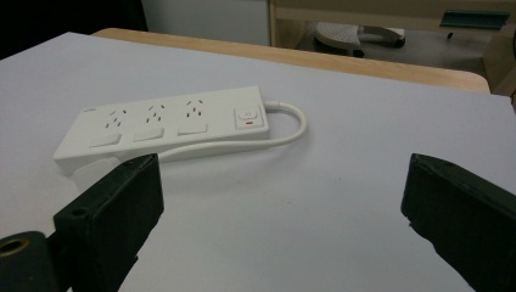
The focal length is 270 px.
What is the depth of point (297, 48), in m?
1.86
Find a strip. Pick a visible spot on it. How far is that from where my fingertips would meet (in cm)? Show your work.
Where the fingertips would meet: at (278, 161), depth ≈ 11.2 cm
Strip: at (164, 124), depth ≈ 27.6 cm
Forward = object depth − fingertip depth = 27.6 − 11.2 = 16.4 cm
Right of the fingertips ≈ -10.6 cm
Down from the fingertips ≈ -2.9 cm
Total distance = √(forward² + right² + down²) = √(16.4² + (-10.6)² + (-2.9)²) = 19.7 cm
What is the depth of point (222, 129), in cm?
26.3
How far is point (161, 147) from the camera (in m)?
0.26
